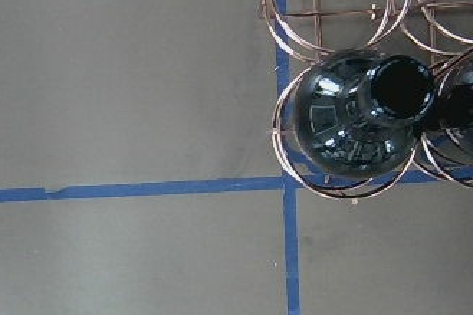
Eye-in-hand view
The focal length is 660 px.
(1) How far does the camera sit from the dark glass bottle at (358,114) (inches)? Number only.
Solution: 12.6
